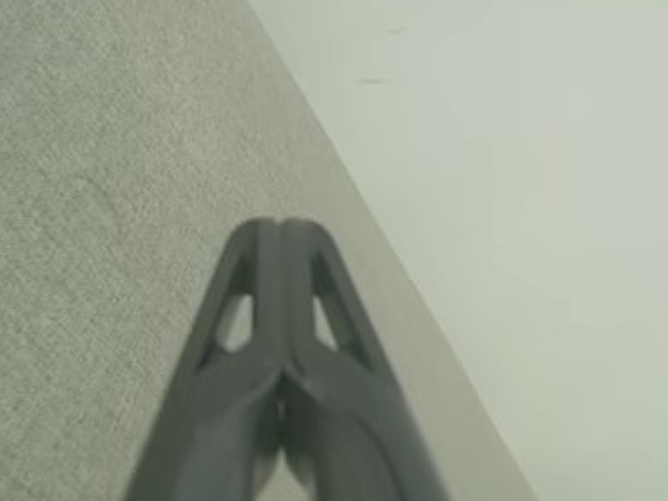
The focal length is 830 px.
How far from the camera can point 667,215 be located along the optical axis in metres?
0.75

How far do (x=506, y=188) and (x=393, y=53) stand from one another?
0.17 m

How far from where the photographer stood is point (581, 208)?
2.443 feet

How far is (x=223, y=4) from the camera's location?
417 mm

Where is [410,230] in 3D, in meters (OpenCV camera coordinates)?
(0.069, -0.020, 0.759)

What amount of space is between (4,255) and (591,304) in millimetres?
698

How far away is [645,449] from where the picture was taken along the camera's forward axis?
93.9 cm

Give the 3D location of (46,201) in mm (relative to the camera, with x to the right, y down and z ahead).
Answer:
(-81, -14, 221)

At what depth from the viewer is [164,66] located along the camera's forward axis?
0.32 metres

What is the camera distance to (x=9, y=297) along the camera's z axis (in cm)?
19.8

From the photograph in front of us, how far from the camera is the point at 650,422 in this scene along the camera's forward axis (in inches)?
35.90

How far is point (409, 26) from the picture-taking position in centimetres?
64.0

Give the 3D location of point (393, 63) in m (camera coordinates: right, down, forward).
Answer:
(0.048, -0.152, 0.660)

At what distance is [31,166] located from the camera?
21.9cm
